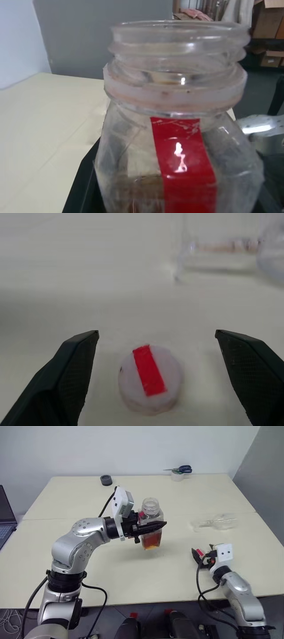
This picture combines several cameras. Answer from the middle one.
gripper aperture needed for the red strip at pixel x=149, y=378, in centimetres?
Answer:
1.0
Whats the length of the red strip at pixel x=149, y=378
Answer in centimetres.
Answer:
2.6
depth from camera for the red strip at pixel x=149, y=378
Answer in centimetres.
Answer:
8.8
